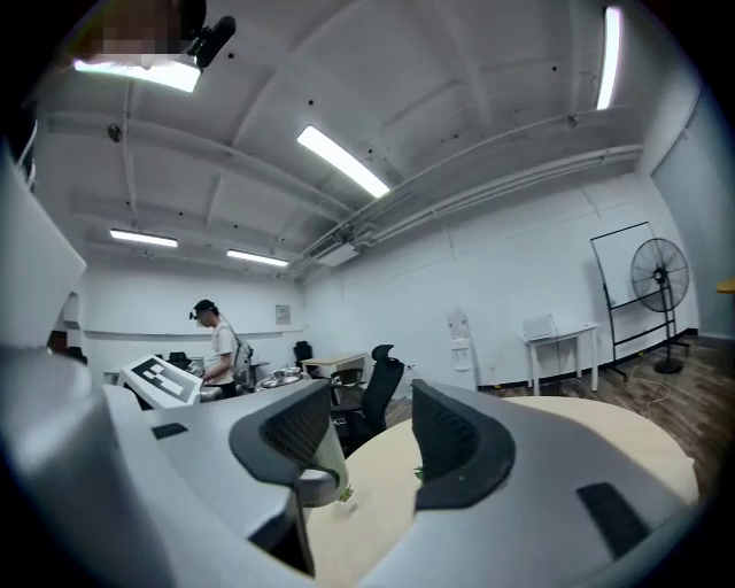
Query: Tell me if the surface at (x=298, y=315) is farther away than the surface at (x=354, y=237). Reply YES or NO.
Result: YES
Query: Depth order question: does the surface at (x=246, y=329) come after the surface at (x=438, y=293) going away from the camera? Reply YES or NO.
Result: YES
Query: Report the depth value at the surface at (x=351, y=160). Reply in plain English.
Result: That's 145 cm.
